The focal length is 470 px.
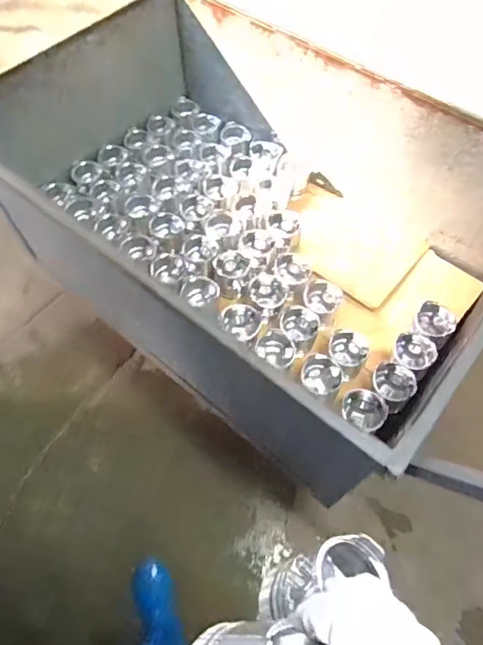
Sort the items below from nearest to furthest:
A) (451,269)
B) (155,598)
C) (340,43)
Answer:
(155,598) → (451,269) → (340,43)

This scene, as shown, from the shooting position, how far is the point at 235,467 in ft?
4.45

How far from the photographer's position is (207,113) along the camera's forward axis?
56.91 inches

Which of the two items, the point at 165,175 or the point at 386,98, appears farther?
the point at 165,175

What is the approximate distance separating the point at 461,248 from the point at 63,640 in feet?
4.73

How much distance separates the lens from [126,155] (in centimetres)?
134.9

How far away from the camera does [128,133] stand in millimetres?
1374

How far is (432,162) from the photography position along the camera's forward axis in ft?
3.63

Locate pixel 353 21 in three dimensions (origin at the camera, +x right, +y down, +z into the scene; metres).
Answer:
(0.470, -1.266, 1.976)

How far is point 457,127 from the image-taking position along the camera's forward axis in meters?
0.99

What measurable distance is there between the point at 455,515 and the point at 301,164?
103.3 cm

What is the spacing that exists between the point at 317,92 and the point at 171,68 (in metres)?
0.48

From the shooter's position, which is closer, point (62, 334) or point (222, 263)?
point (222, 263)

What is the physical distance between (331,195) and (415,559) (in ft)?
3.25

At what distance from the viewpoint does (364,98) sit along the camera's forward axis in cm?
111.0

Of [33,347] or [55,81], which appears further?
[33,347]

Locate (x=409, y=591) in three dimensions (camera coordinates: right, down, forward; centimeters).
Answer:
(40.8, 65.1, 113.7)

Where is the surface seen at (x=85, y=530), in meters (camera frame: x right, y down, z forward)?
(-0.437, 0.583, 1.319)

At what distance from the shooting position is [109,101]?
1287mm

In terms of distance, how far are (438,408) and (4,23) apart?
264.5 centimetres

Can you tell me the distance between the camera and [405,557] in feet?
3.82

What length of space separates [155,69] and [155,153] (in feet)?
0.77

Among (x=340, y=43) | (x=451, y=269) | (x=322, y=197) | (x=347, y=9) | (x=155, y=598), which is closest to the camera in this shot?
(x=155, y=598)
